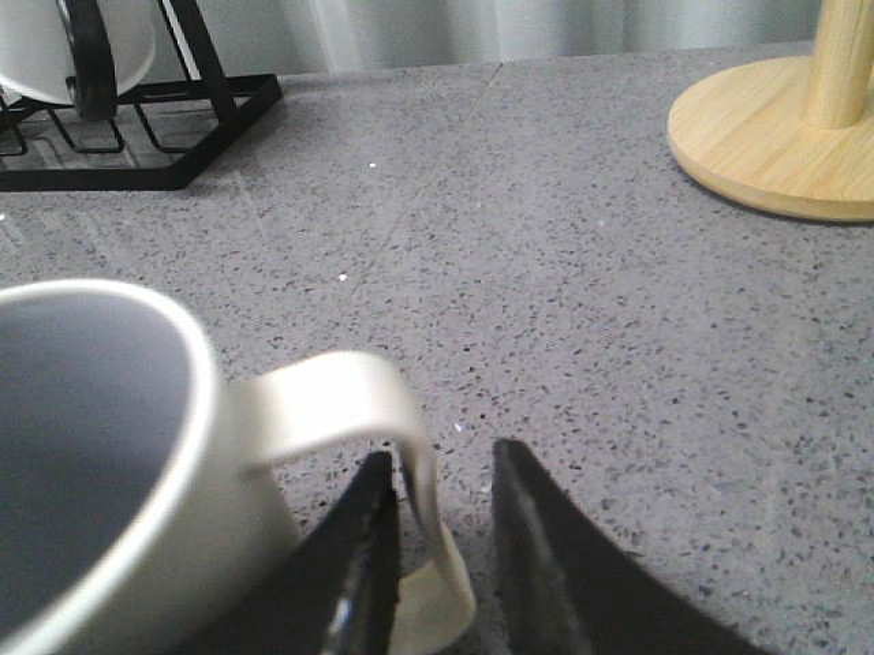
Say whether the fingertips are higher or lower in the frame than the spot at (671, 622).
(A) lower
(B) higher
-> (B) higher
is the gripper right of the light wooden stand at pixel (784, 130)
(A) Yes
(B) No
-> (B) No
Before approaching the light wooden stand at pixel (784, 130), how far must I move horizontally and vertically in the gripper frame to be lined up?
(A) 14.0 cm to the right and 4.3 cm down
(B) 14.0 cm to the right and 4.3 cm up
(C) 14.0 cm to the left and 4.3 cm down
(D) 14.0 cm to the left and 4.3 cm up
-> (B) 14.0 cm to the right and 4.3 cm up
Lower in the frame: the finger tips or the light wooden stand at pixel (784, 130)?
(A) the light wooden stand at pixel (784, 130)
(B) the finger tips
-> (B) the finger tips
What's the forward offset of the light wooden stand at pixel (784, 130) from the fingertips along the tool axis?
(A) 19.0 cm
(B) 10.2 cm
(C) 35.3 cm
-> (A) 19.0 cm
